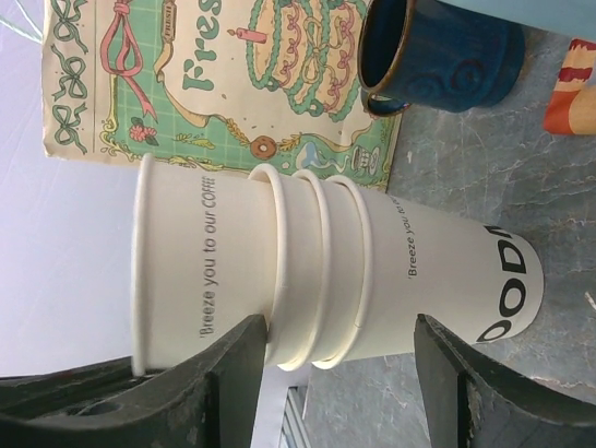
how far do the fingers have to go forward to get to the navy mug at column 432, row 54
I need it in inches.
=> 5.6 inches
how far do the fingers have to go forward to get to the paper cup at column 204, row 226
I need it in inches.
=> 0.8 inches
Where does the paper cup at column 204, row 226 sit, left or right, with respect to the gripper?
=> left
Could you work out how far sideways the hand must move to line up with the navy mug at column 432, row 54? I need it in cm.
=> 4.7 centimetres to the right
